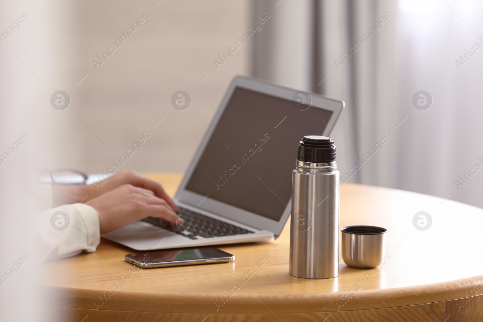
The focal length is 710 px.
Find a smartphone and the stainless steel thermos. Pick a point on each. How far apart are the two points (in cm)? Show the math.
Smartphone: pixel (179, 258), depth ~ 95.8 cm
Stainless steel thermos: pixel (315, 210), depth ~ 88.3 cm
Offset across the image ~ 18.8 cm
Depth offset = 95.8 - 88.3 = 7.5 cm
Distance = sqrt(offset across the image**2 + depth offset**2) = sqrt(18.8**2 + 7.5**2) = 20.2 cm
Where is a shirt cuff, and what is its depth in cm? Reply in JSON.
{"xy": [90, 225], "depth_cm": 103.1}
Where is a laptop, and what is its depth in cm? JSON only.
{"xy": [239, 170], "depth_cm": 123.2}
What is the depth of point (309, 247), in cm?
88.8
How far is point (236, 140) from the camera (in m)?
1.264
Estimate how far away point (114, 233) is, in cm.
110.6
